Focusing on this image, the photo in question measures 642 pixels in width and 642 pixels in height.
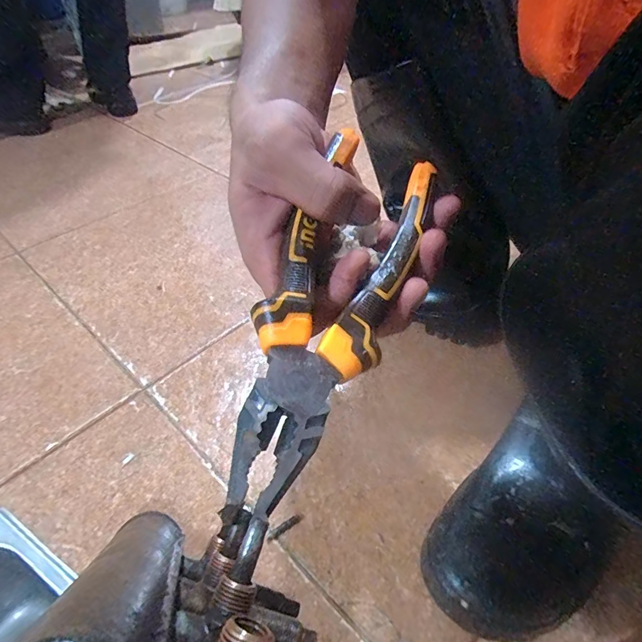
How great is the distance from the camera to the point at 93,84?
1.23 meters

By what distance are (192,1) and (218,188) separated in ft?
6.83

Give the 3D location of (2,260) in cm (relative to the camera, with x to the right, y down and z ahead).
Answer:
(-51.7, -9.8, 66.6)

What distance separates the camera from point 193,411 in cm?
46.4

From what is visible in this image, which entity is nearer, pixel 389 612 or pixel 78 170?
pixel 389 612

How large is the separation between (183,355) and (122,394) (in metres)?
0.08

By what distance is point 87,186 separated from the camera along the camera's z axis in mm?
842

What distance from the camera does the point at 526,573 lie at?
0.31m

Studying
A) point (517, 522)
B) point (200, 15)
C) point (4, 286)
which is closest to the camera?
point (517, 522)

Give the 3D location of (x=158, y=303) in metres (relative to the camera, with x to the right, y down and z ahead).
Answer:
(-0.233, -0.025, 0.590)

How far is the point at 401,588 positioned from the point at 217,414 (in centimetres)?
24.9

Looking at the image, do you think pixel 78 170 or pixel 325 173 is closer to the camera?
pixel 325 173

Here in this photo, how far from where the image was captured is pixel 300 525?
379 millimetres

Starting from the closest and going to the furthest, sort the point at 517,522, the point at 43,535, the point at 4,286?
1. the point at 517,522
2. the point at 43,535
3. the point at 4,286

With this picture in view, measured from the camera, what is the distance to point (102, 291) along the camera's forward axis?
610 millimetres

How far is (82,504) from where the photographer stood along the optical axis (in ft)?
1.29

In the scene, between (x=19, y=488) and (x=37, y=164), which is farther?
(x=37, y=164)

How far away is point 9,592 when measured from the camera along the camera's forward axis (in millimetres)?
315

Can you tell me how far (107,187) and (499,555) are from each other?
35.34 inches

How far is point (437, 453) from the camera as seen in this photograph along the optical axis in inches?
16.99

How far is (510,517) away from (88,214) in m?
0.81

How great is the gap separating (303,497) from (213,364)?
200mm

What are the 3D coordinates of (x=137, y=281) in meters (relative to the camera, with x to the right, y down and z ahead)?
(-0.280, -0.060, 0.625)
